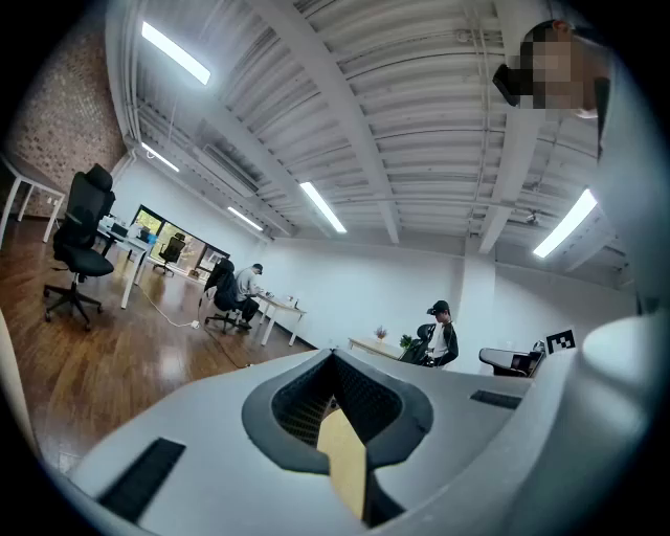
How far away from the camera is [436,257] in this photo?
2610mm

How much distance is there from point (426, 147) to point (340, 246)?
8.787 feet

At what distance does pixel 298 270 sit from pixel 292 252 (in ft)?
2.296

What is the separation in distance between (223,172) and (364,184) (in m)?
2.705

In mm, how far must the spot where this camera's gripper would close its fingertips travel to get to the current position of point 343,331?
3121

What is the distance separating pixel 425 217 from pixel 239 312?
3.660 m

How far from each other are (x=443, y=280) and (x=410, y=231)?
1.124 m

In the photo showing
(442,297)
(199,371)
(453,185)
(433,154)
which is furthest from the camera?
(442,297)

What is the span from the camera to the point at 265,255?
518.3 centimetres

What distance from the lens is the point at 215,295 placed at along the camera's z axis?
193.7cm

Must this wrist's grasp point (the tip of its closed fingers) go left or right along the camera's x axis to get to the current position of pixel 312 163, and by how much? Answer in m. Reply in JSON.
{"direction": "left", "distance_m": 0.353}

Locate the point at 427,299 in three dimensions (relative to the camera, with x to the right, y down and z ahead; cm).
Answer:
(158.2, 54.3, 245.3)

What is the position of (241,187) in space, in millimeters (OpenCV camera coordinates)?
(-1981, -1710, 2894)

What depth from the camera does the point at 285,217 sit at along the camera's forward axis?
4.453 meters

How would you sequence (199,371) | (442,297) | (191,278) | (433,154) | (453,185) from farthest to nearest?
(191,278) > (442,297) > (453,185) > (433,154) > (199,371)

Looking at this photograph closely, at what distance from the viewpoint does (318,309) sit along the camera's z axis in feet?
11.285

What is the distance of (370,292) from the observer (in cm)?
301.4

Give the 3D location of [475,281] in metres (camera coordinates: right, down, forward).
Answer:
(2.221, 0.205, 2.014)

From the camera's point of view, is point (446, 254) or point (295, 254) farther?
point (295, 254)

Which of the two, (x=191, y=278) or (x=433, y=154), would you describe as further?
(x=191, y=278)

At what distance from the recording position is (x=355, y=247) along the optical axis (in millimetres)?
3537

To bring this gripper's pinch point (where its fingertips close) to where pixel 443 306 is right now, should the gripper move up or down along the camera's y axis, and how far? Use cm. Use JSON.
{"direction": "down", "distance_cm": 37.4}

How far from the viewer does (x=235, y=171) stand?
2.529m

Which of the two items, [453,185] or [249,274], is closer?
[453,185]

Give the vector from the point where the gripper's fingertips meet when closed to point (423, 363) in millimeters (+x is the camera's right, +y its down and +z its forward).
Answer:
(834, 856, 1148)

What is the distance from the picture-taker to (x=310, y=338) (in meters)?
3.278

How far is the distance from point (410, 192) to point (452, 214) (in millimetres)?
773
